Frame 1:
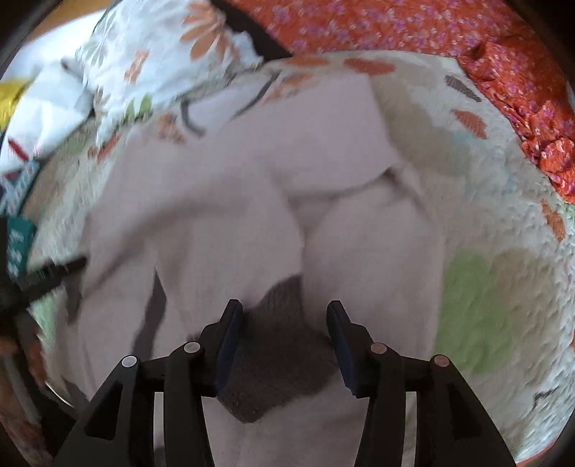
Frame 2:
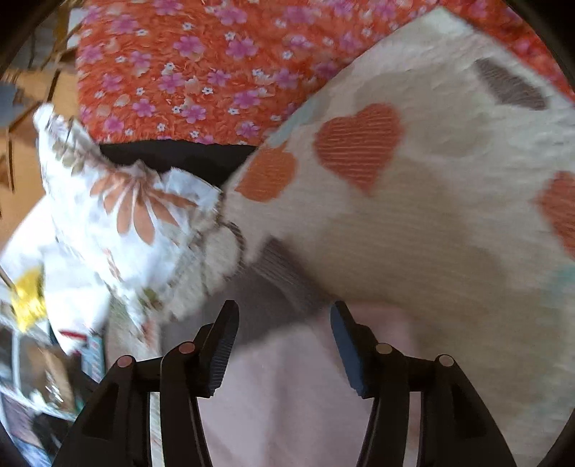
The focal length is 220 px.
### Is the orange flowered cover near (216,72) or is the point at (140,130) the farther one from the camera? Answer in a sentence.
Of the orange flowered cover near (216,72) and the point at (140,130), the more remote from the camera is the point at (140,130).

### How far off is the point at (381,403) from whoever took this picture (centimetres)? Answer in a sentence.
The estimated depth of the point at (381,403) from the camera is 4.8 cm.

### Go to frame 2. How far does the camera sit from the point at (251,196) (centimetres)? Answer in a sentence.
Measured from the camera, the point at (251,196) is 25.2 cm away.

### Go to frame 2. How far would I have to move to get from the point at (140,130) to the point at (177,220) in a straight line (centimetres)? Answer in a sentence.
The point at (140,130) and the point at (177,220) sit about 15.4 cm from each other.

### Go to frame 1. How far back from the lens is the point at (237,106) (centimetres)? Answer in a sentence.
The point at (237,106) appears at a camera distance of 23.9 cm.

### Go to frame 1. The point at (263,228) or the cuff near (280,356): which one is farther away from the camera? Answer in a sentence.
Seen from the camera, of the point at (263,228) and the cuff near (280,356) the further one is the point at (263,228).

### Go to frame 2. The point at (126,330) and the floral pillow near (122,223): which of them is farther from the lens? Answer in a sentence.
In terms of distance to the camera, between the point at (126,330) and the floral pillow near (122,223) the larger belongs to the point at (126,330).

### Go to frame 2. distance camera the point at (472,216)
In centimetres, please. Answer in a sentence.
Looking through the camera, the point at (472,216) is about 9.8 cm away.

